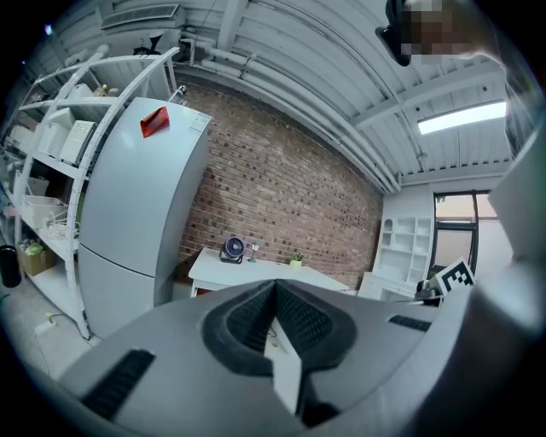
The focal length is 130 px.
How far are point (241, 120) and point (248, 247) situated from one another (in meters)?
1.339

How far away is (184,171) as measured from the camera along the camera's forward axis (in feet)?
1.693

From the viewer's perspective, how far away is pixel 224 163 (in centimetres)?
112.9

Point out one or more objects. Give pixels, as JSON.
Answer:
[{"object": "grey fridge", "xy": [127, 214]}]

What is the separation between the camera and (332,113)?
1.159m

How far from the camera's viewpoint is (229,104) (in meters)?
1.122

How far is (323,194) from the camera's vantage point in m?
1.616

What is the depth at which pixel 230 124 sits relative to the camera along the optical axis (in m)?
1.137

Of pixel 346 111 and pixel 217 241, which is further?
pixel 346 111

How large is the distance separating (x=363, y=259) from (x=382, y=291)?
684 mm

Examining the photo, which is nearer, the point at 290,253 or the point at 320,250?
the point at 290,253

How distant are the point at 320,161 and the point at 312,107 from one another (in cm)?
68.9

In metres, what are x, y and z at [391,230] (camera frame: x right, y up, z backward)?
(2.222, -0.250, -1.925)

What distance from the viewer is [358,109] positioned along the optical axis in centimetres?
128.8

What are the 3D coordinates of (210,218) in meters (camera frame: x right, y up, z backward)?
(-0.560, -0.004, -1.084)

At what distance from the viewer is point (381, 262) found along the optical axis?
2030 mm

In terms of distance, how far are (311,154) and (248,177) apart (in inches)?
36.00
